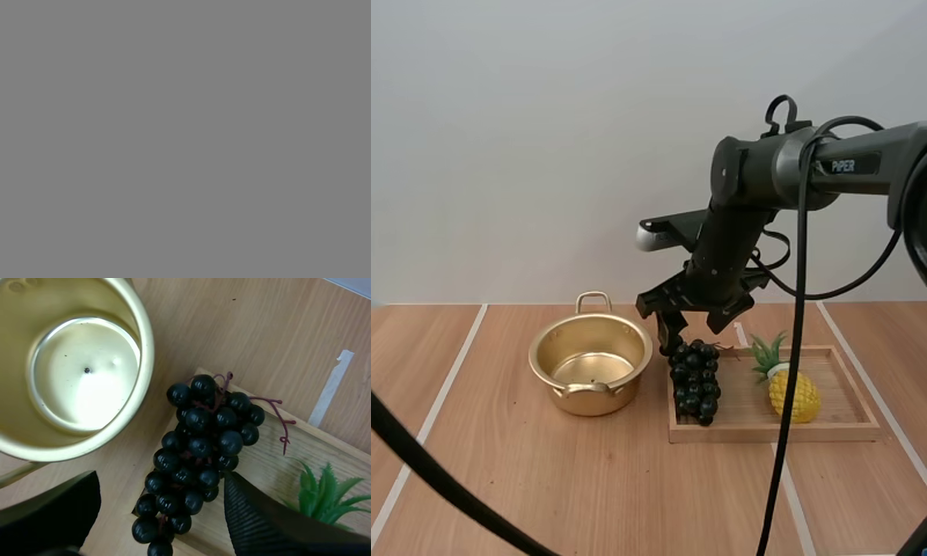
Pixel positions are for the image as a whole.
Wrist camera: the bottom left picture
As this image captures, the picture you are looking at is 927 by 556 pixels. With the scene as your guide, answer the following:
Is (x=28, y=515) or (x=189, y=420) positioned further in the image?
(x=189, y=420)

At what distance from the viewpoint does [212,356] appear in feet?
0.783

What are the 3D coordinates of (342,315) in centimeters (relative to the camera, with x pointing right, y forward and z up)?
(16.3, 23.3, 10.8)

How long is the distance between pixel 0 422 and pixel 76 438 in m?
0.060

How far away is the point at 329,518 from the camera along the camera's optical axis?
16.9cm

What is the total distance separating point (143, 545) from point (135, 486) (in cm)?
6.2

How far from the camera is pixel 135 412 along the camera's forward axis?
169 millimetres

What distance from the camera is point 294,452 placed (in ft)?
0.729

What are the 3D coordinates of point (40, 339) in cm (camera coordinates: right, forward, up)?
(-15.6, 23.6, 8.5)

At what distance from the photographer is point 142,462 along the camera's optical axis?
239 millimetres

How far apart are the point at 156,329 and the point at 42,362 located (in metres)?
0.128

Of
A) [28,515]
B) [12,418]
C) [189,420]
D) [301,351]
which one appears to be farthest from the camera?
[301,351]

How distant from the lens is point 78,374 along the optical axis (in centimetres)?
24.2

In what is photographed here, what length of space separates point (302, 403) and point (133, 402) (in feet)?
0.565

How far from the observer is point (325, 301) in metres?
0.234

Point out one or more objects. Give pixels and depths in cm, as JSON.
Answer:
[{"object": "grapes", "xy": [203, 446], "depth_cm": 18.0}, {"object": "pot", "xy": [145, 353], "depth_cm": 16.8}, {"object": "pineapple", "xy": [327, 491], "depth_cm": 17.2}]

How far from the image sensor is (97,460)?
9.48 inches

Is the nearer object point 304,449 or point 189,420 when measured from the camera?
point 189,420
